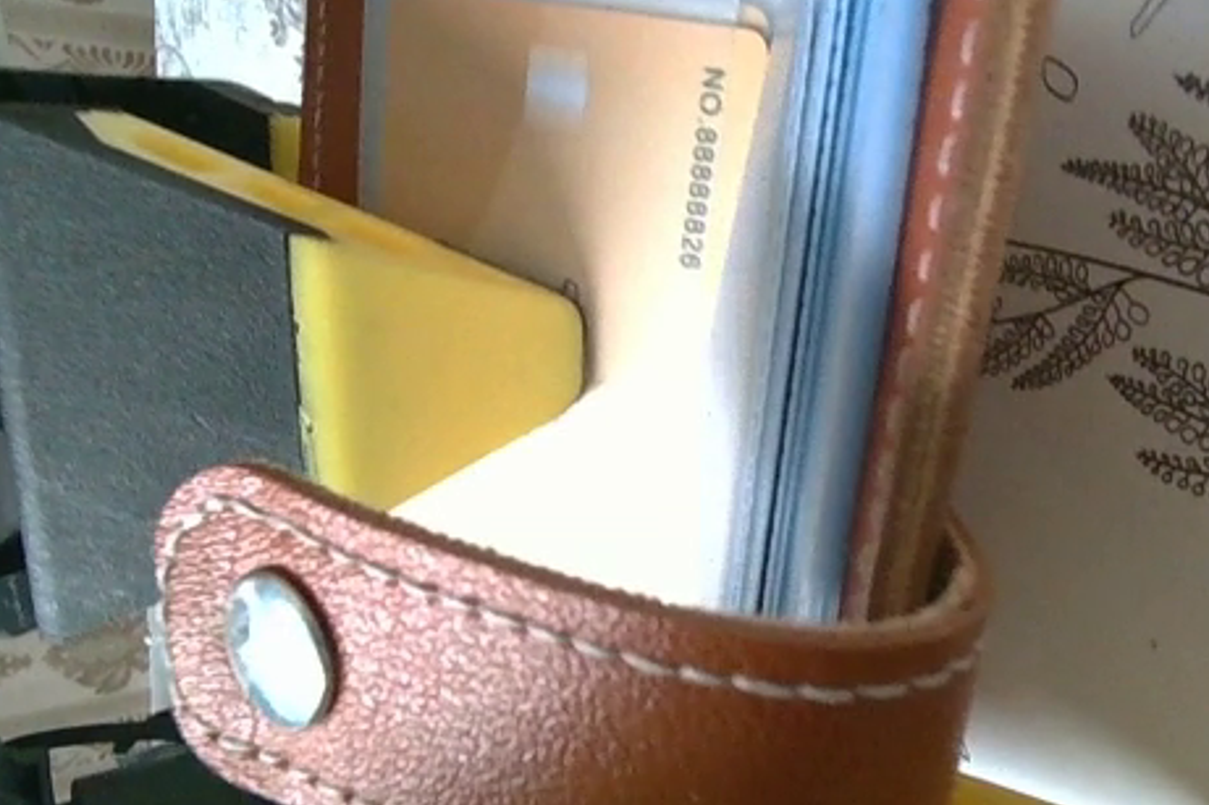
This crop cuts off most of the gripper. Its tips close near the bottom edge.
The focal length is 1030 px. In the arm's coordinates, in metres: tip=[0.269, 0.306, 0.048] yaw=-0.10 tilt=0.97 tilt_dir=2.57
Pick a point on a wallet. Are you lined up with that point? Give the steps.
Wallet: at (704, 793)
Where the gripper would land if lowered straight down: (1010, 714)
Offset right in the picture ~ 0.030 m (measured in the arm's xy plane; from this camera angle, the point appears left of the landing spot)
Offset up in the picture ~ 0.018 m (measured in the arm's xy plane; from this camera angle, the point appears below the landing spot)
Picture right, in the arm's axes = (cos(yaw), sin(yaw)) = (cos(-0.10), sin(-0.10)) = (0.995, -0.100)
Picture up, in the arm's axes = (-sin(yaw), cos(yaw)) = (0.100, 0.995)
Move = offset right * picture right + offset up * picture up = 0.030 * (0.995, -0.100) + 0.018 * (0.100, 0.995) = (0.032, 0.015) m
Goal = tip + move = (0.269, 0.306) + (0.032, 0.015) = (0.301, 0.321) m
Distance to move = sqrt(0.032**2 + 0.015**2) = 0.035 m
Lined up (within 0.02 m)? 0.035 >= 0.02, so no
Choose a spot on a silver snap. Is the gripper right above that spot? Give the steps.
Silver snap: at (279, 646)
Where the gripper would land if lowered straight down: (1010, 714)
Offset right in the picture ~ 0.009 m (measured in the arm's xy plane; from this camera angle, the point appears left of the landing spot)
Offset up in the picture ~ 0.024 m
Picture right, in the arm's axes = (cos(yaw), sin(yaw)) = (cos(-0.10), sin(-0.10)) = (0.995, -0.100)
Picture up, in the arm's axes = (-sin(yaw), cos(yaw)) = (0.100, 0.995)
Move = offset right * picture right + offset up * picture up = 0.009 * (0.995, -0.100) + 0.024 * (0.100, 0.995) = (0.011, 0.023) m
Goal = tip + move = (0.269, 0.306) + (0.011, 0.023) = (0.280, 0.329) m
Distance to move = sqrt(0.011**2 + 0.023**2) = 0.025 m
Lined up (within 0.02 m)? 0.025 >= 0.02, so no
